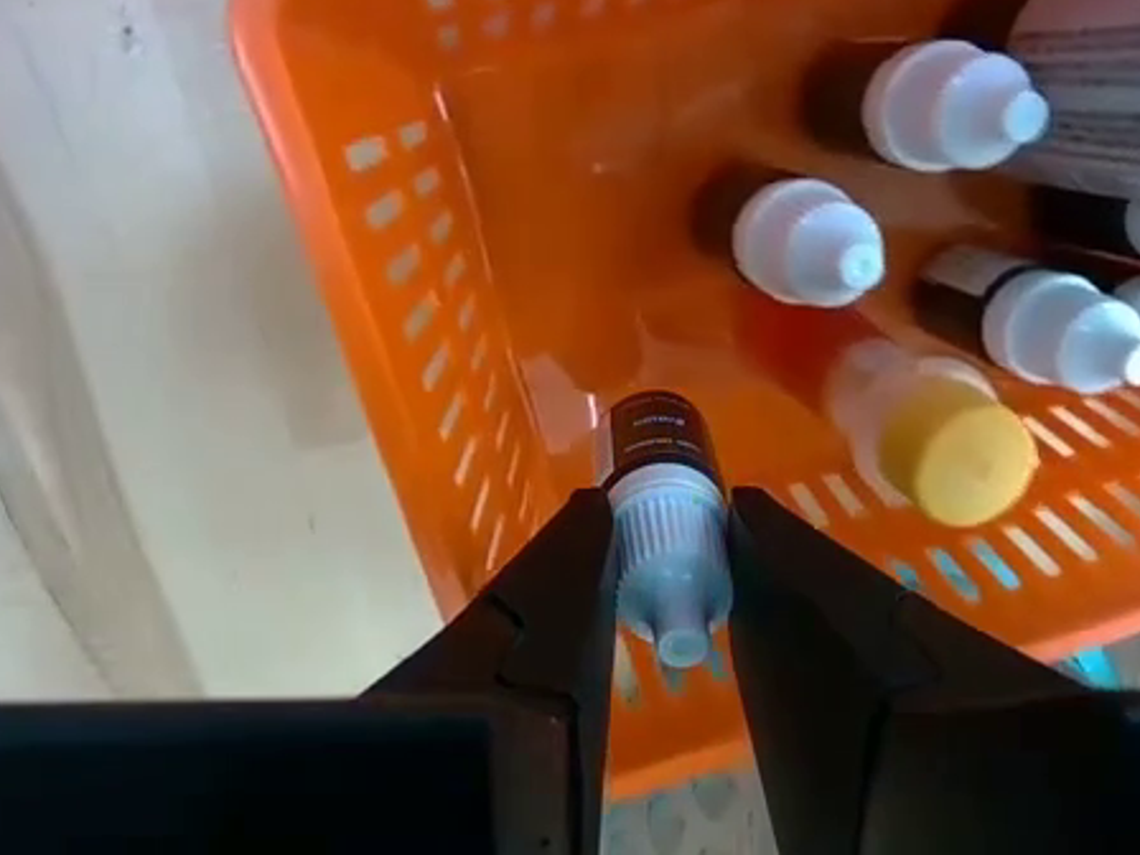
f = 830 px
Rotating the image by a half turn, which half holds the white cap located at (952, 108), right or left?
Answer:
left
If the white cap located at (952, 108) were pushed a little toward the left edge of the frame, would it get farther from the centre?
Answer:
no
